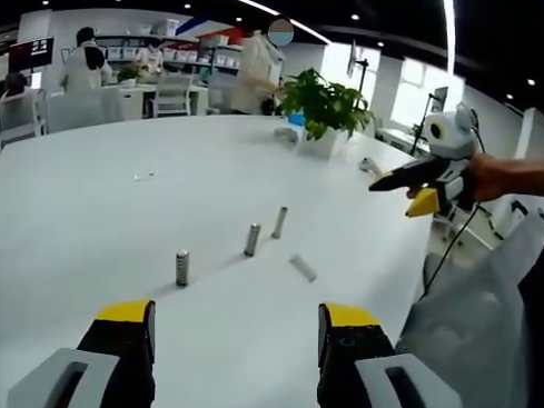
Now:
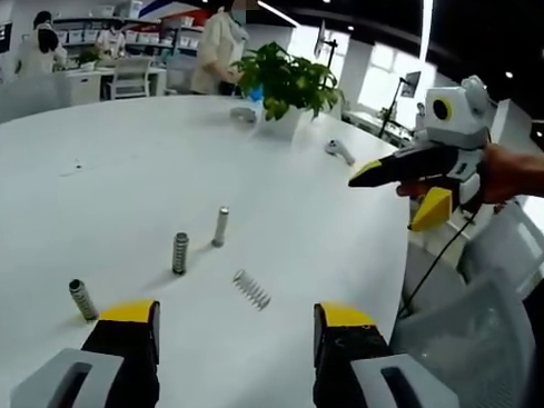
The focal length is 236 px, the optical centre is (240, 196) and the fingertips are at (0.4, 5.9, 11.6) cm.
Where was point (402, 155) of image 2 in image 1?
[409, 166]
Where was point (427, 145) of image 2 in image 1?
[429, 158]
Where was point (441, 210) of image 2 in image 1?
[428, 203]
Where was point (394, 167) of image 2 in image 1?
[403, 176]
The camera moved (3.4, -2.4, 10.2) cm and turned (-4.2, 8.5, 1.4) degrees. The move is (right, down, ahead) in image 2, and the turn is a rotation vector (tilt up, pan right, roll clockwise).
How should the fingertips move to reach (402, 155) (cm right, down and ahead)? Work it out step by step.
Same point in image 1: (409, 166)
Lens distortion: too large to triangulate
Depth by eye ≈ 22.9 cm
Right of the camera ≈ 19.2 cm
Down from the camera ≈ -5.0 cm
From the fingertips = (right, down, depth) − fingertips = (19.2, -5.0, 22.9) − (0.4, 5.9, 11.6) = (18.8, -10.9, 11.3) cm
Would the fingertips close on that exact spot? no
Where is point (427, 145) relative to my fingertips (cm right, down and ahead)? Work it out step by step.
Same point in image 1: (429, 158)
Lens distortion: too large to triangulate
Depth by eye ≈ 21.0 cm
Right of the camera ≈ 22.3 cm
Down from the camera ≈ -6.2 cm
From the fingertips = (right, down, depth) − fingertips = (22.3, -6.2, 21.0) − (0.4, 5.9, 11.6) = (21.9, -12.1, 9.4) cm
Would the fingertips close on that exact spot? no
